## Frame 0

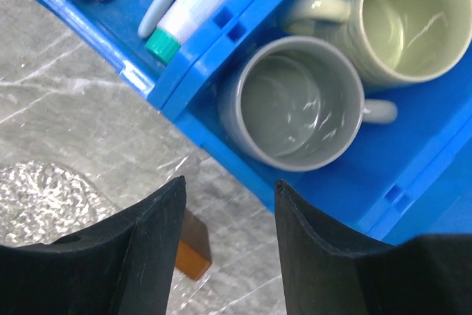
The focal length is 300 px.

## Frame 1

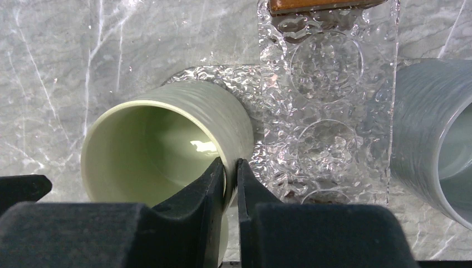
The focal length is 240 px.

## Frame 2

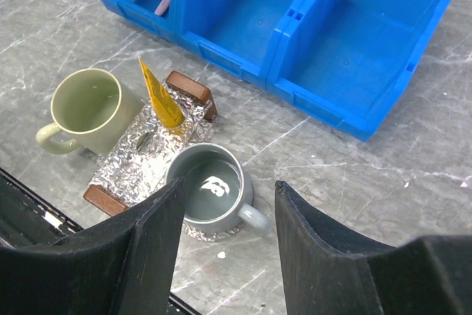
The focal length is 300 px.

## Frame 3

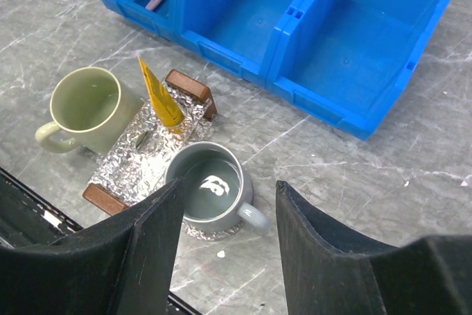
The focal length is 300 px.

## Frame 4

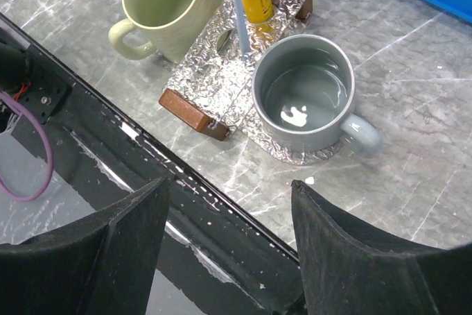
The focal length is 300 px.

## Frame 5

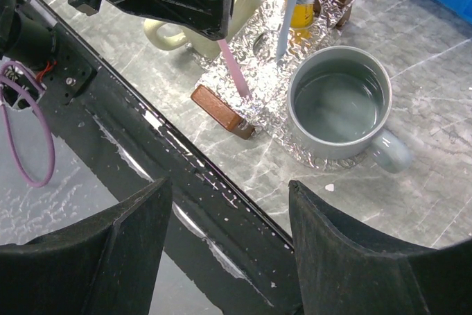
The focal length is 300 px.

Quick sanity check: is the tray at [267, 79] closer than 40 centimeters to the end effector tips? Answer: yes
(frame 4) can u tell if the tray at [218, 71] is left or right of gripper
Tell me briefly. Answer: To reach the tray at [218, 71], the hand has to go left.
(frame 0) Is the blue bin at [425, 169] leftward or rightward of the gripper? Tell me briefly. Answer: Relative to the end effector, the blue bin at [425, 169] falls on the right.
